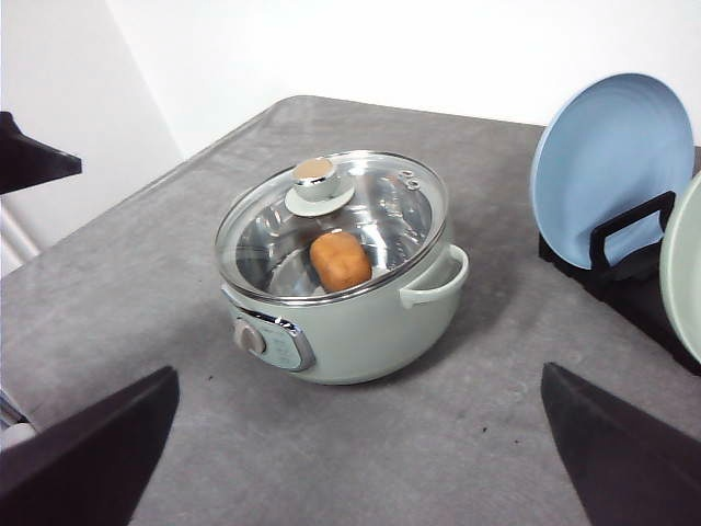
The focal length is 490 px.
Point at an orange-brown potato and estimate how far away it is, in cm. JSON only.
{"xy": [341, 261], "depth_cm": 50.7}
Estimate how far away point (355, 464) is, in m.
0.440
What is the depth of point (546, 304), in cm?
53.5
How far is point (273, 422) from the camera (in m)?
0.491
